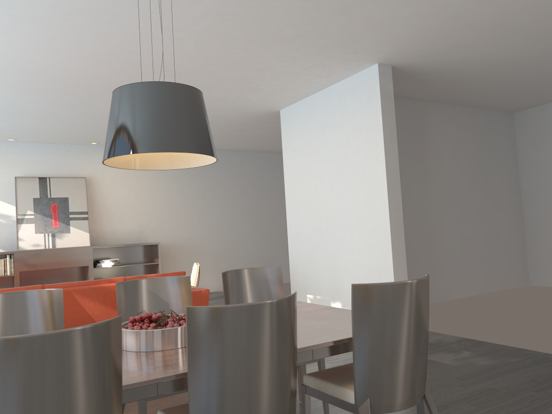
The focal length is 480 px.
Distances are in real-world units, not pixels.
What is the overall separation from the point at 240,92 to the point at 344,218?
7.26 feet

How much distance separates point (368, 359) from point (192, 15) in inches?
131

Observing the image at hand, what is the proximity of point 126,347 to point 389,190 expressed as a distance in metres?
4.04

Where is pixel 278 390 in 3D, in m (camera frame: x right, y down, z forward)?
(0.01, 0.70, 1.80)

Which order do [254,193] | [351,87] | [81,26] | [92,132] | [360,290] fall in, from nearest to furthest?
1. [360,290]
2. [81,26]
3. [351,87]
4. [92,132]
5. [254,193]

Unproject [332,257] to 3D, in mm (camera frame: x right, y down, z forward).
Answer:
(773, 749, 6497)

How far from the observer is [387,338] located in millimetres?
2086

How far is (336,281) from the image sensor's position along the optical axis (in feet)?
21.2

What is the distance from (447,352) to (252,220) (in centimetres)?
706

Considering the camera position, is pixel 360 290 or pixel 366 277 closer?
pixel 360 290

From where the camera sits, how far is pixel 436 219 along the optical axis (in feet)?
24.5

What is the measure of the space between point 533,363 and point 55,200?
8.00m

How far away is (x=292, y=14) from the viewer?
169 inches

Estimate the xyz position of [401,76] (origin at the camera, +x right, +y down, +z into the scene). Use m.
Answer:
(1.64, -1.65, 6.23)

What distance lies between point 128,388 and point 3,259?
24.5ft

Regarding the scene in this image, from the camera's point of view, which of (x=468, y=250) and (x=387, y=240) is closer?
(x=387, y=240)

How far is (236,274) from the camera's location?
341cm

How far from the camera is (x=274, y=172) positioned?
37.8 feet

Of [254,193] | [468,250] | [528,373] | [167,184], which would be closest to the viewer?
[528,373]

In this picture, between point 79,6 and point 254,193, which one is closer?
point 79,6

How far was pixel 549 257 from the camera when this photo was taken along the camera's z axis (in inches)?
325

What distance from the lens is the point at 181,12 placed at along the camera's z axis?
162 inches

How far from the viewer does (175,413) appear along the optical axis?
2.01 m
